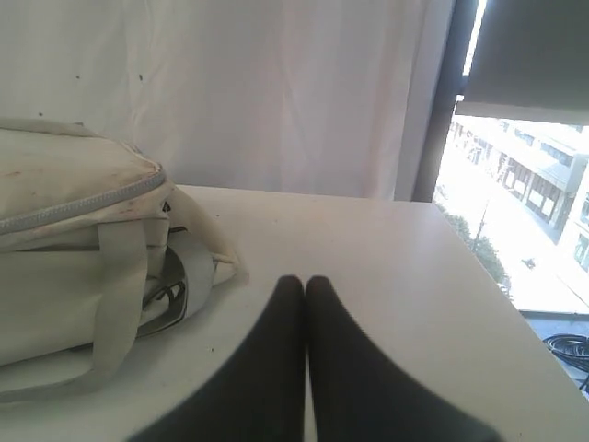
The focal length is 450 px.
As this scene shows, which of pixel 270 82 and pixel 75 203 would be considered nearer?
pixel 75 203

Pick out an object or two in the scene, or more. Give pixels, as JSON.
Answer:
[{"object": "window", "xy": [525, 211]}]

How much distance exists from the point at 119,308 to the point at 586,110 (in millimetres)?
1289

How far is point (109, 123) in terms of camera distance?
76.8 centimetres

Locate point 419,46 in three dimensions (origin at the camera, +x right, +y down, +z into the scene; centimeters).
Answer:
(21.6, -26.4, 78.6)

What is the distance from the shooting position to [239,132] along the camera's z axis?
780mm

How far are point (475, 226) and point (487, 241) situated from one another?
0.09m

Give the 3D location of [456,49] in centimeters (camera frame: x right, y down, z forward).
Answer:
(37.4, -34.7, 105.4)

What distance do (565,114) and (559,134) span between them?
300 mm

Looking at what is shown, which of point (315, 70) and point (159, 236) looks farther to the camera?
point (315, 70)

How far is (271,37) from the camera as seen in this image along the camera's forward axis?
28.48 inches

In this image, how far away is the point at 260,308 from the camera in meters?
0.47

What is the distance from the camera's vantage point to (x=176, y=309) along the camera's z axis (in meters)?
0.42

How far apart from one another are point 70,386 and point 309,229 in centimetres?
38.0

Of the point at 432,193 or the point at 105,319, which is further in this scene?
the point at 432,193

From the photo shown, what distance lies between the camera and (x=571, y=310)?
1844 millimetres

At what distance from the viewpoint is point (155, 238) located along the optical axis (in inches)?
17.71

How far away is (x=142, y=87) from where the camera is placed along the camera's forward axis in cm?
74.4
